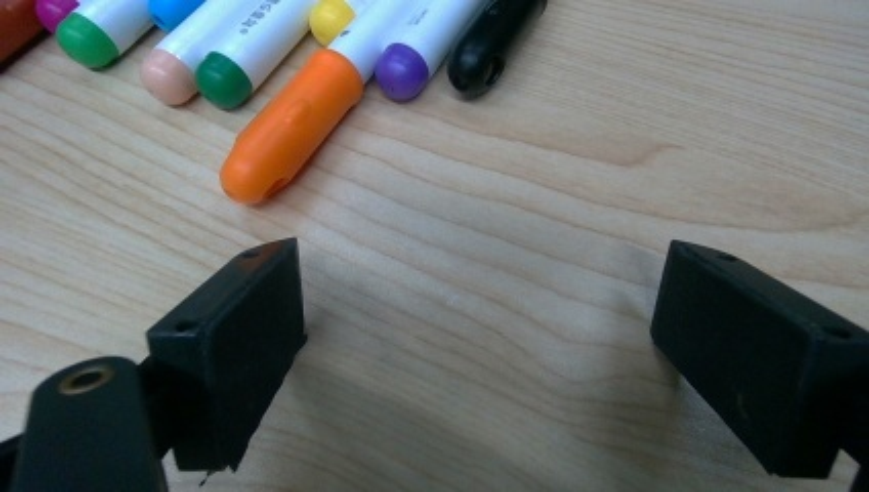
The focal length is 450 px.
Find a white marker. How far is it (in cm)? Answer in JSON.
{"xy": [427, 35], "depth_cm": 12.9}
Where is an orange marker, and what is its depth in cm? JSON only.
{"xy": [285, 134], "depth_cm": 11.2}
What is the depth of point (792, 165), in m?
0.12
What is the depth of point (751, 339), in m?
0.07
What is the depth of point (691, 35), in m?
0.15
